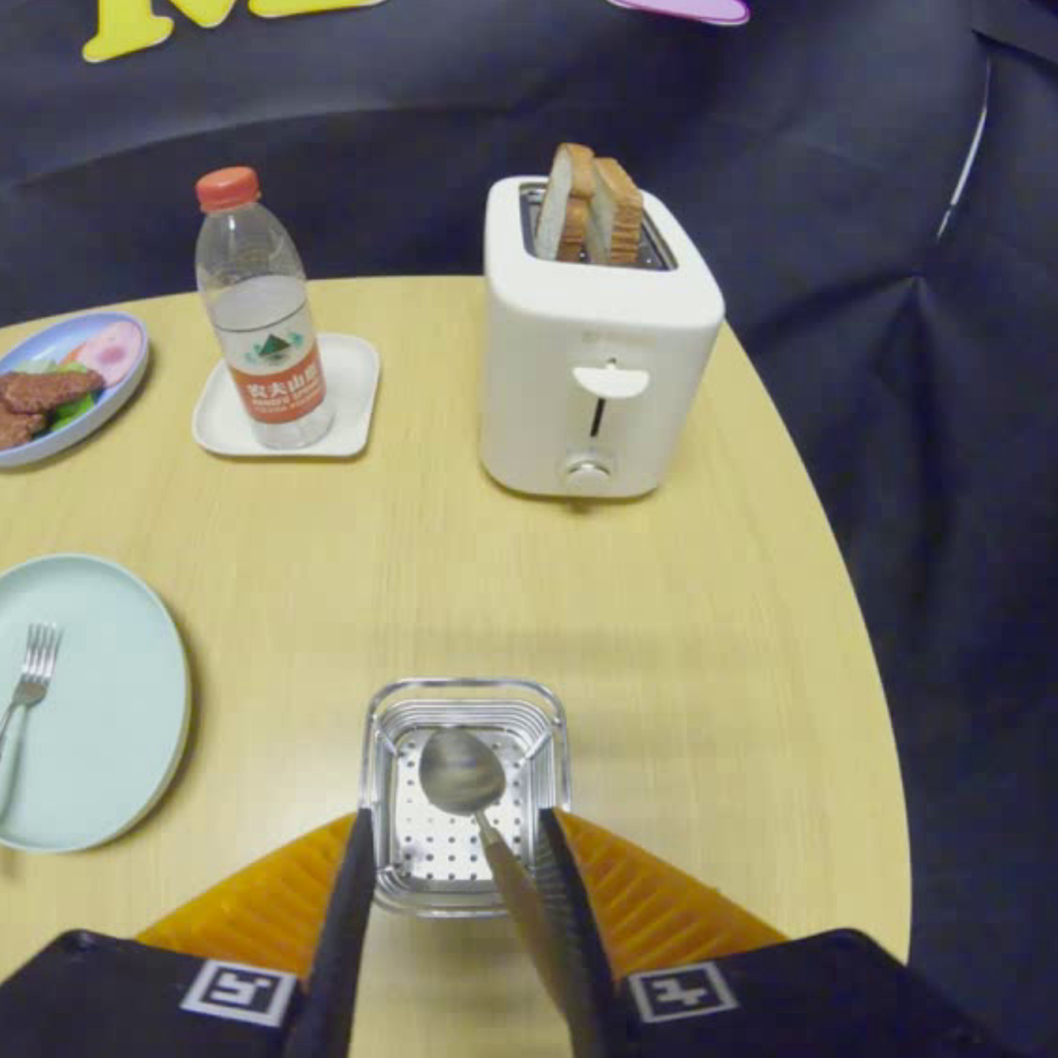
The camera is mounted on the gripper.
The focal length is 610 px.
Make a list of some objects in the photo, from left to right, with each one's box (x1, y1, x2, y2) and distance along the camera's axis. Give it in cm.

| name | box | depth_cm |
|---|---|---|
| white square plate | [191, 332, 381, 460] | 46.6 |
| plastic water bottle | [195, 167, 334, 450] | 27.9 |
| metal spoon | [418, 728, 568, 1013] | 25.8 |
| white toaster | [480, 178, 724, 497] | 27.7 |
| bread slice | [531, 143, 598, 261] | 29.8 |
| bread slice | [587, 158, 643, 266] | 28.0 |

